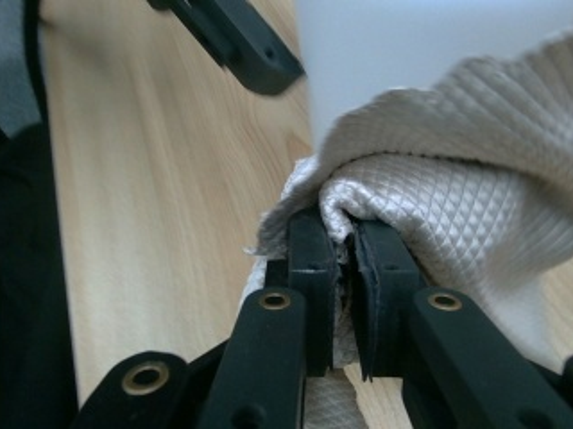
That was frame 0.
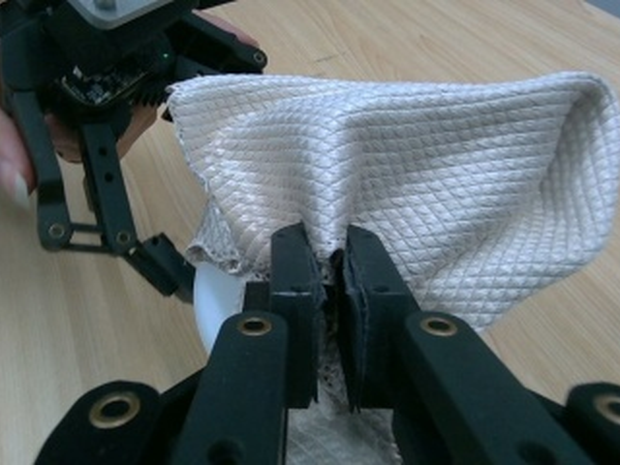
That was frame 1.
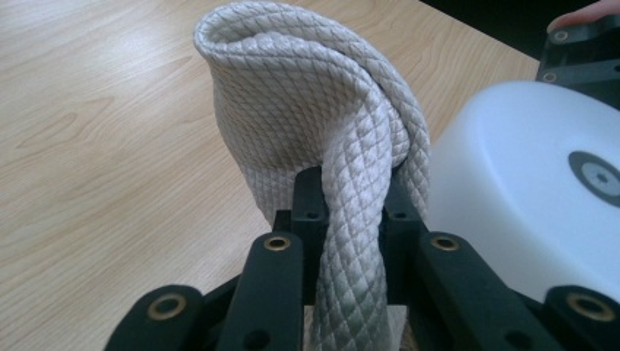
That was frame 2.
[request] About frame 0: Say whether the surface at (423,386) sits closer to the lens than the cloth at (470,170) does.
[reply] yes
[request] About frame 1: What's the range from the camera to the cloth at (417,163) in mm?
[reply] 108
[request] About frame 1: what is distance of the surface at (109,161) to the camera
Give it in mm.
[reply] 153
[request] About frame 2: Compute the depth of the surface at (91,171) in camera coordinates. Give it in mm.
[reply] 182
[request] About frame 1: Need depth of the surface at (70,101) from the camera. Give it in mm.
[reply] 146
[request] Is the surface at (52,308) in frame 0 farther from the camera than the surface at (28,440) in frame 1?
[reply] yes
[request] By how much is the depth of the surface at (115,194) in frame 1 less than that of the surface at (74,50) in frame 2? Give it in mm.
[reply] 81
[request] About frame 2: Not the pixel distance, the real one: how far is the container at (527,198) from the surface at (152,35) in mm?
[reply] 289
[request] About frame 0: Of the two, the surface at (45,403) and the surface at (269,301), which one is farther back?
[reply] surface at (45,403)
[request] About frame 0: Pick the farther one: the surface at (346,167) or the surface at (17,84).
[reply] surface at (17,84)
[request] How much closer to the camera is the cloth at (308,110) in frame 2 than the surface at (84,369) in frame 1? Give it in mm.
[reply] 135
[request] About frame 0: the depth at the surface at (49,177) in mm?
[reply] 288
